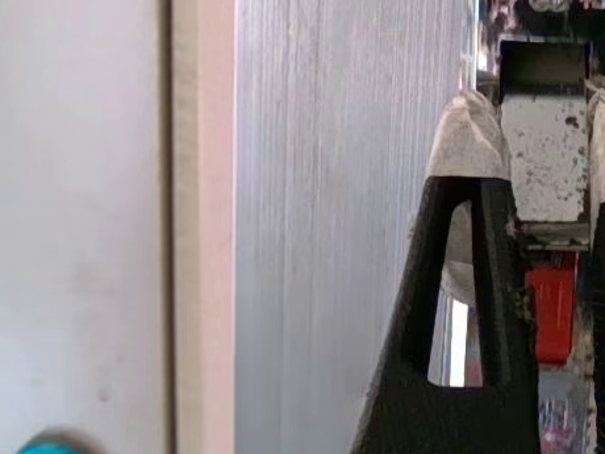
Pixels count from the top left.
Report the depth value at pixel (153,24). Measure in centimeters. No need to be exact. I'd say 36 centimeters.
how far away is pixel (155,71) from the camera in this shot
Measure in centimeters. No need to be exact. 37 centimeters, roughly.
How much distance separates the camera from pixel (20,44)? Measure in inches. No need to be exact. Somewhere near 15 inches.
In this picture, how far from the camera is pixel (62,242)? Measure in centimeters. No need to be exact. Close to 42 centimeters.
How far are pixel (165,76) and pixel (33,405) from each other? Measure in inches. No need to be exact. approx 7 inches
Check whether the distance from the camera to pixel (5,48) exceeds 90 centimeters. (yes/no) No
